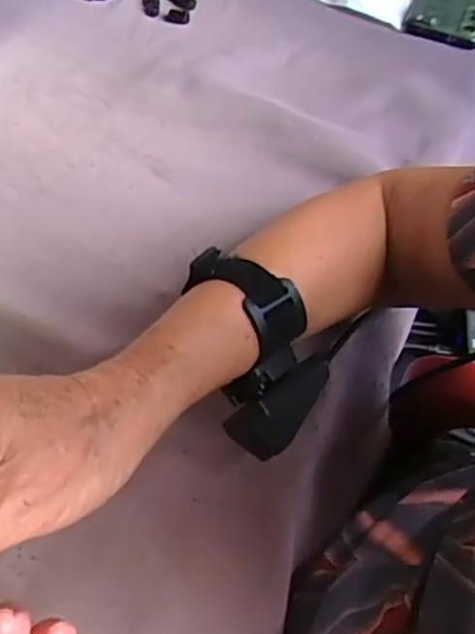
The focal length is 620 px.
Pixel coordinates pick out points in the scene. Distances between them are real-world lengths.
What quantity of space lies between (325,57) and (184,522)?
1.489ft

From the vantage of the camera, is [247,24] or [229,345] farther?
[247,24]

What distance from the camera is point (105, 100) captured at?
1.840ft

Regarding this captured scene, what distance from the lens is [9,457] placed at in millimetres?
209

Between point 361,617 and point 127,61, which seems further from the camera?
point 127,61

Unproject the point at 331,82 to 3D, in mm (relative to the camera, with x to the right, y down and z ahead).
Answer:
(87, -217, 578)

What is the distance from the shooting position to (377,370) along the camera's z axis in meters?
0.437

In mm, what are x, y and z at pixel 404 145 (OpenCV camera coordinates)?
(140, -144, 525)

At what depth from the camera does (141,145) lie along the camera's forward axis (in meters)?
0.526

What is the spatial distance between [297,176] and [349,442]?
21.2 centimetres

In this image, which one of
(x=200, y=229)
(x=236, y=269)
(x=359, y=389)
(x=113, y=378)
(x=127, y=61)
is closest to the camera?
(x=113, y=378)

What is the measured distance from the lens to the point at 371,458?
428 millimetres

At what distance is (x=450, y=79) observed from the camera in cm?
57.7

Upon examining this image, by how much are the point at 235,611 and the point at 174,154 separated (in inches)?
13.76

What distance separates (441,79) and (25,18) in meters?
0.422

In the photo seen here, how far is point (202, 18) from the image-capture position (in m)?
0.619

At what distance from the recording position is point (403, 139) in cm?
52.6

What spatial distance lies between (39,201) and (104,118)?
10.4cm

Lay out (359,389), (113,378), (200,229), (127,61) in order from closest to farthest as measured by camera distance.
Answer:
1. (113,378)
2. (359,389)
3. (200,229)
4. (127,61)

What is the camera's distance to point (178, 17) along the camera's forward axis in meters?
0.638

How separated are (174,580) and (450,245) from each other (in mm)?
228

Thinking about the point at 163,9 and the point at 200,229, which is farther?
the point at 163,9

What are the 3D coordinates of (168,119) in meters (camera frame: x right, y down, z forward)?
(-0.058, -0.168, 0.532)
